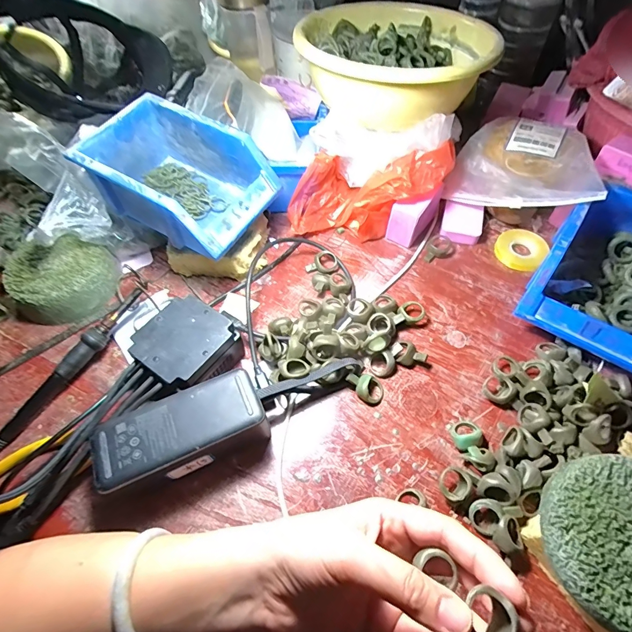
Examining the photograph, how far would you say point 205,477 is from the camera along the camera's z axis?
316mm

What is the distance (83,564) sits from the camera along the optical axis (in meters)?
0.234

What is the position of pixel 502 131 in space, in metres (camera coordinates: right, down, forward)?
(0.242, -0.240, 0.490)

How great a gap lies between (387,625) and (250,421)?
154 mm

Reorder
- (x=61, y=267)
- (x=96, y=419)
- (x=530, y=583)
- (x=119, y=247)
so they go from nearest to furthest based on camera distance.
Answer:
(x=530, y=583) < (x=96, y=419) < (x=61, y=267) < (x=119, y=247)

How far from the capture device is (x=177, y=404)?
1.000 feet

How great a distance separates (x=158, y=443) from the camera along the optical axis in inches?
11.30

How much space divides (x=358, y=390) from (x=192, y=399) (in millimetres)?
146

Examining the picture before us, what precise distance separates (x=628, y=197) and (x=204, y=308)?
450mm

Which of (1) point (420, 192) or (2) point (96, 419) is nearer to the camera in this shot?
(2) point (96, 419)

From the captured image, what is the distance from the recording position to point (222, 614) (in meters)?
0.215

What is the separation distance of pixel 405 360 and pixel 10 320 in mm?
420

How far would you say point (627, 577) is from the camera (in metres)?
0.222

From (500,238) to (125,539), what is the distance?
47.7 cm

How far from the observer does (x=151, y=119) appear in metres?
0.442

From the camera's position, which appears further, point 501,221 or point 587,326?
point 501,221

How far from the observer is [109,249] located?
1.435 ft

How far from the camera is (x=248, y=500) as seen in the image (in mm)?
309

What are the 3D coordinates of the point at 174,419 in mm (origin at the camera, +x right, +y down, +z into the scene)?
(-112, 82, 298)

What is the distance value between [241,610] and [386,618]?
8.3cm

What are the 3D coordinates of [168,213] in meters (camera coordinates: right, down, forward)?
(-0.142, -0.098, 0.363)

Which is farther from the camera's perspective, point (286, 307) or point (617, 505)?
point (286, 307)

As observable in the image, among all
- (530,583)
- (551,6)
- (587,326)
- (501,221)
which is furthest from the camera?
(551,6)
